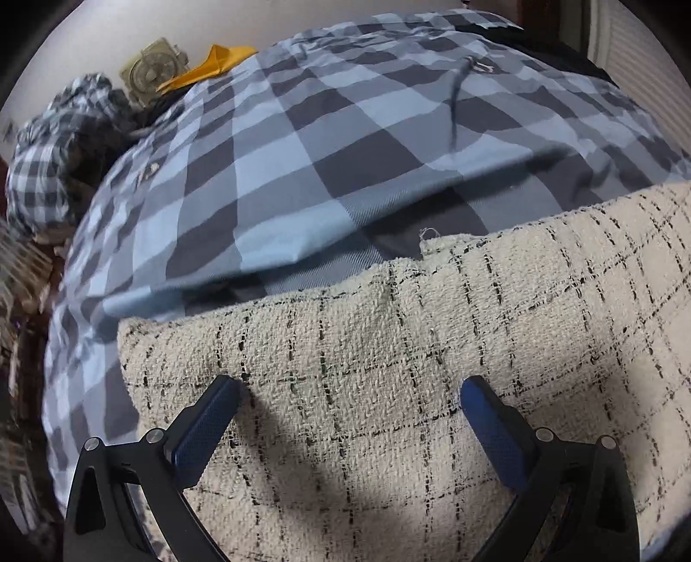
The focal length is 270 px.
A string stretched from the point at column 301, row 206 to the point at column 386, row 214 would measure 2.7in.
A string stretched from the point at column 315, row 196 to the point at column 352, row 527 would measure 8.8in.
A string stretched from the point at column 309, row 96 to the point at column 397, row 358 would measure 15.0in.
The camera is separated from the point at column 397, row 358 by 4.5in.
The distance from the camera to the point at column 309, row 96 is 12.0in.
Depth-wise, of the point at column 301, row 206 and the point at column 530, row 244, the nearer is the point at column 530, row 244.
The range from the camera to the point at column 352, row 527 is 3.9in.
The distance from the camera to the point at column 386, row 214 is 6.9in.
